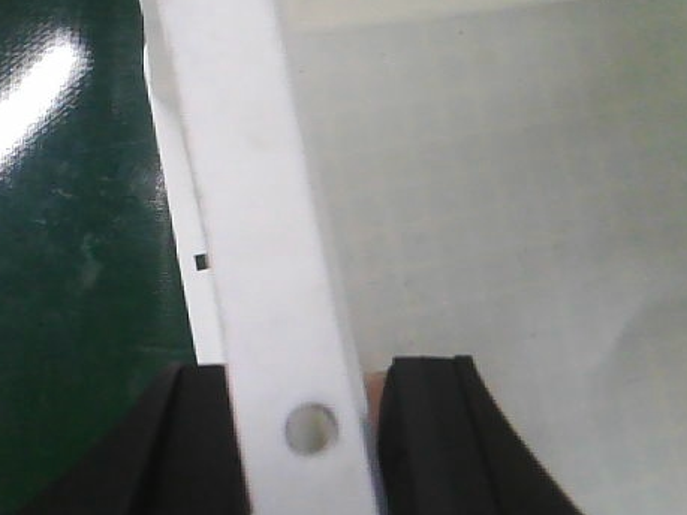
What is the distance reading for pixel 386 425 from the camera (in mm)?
96

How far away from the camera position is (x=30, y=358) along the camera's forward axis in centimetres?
33.7

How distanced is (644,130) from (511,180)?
0.241 ft

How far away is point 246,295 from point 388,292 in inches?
9.45

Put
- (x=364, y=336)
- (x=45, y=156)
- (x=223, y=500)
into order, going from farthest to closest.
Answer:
1. (x=45, y=156)
2. (x=364, y=336)
3. (x=223, y=500)

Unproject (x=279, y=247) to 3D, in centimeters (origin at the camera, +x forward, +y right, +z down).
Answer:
(9.2, -0.8, -0.1)

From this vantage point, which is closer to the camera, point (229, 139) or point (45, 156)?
point (229, 139)

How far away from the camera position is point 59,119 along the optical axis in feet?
1.175

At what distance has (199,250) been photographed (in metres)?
0.313

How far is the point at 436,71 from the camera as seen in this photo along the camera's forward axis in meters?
0.336

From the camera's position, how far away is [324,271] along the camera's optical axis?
0.092 meters

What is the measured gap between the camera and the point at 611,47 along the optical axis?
0.357 m

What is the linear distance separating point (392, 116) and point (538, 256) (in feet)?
0.300

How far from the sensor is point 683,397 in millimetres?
344

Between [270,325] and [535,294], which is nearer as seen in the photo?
[270,325]

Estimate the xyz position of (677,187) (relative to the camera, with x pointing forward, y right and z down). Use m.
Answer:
(0.359, 0.158, -0.033)

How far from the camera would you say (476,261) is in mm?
334

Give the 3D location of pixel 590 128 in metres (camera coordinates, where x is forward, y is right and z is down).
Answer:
(0.351, 0.116, -0.061)

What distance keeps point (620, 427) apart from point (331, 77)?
20.1 centimetres

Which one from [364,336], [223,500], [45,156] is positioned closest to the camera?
[223,500]

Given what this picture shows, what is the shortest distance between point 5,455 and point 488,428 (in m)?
0.292

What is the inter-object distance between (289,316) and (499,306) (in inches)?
10.07

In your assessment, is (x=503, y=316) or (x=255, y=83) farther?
(x=503, y=316)
